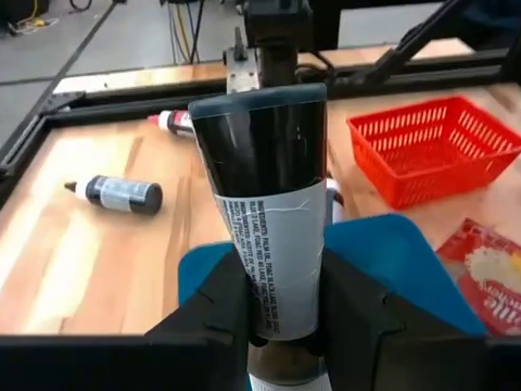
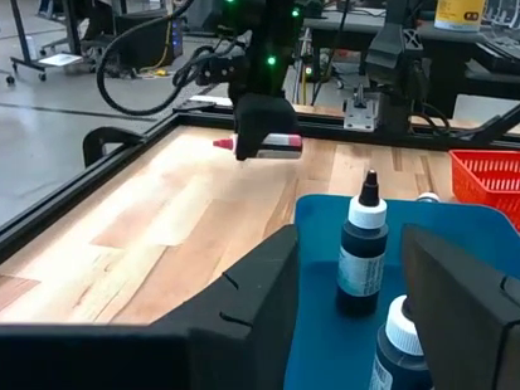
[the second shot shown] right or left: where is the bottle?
right
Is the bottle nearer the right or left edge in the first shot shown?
left
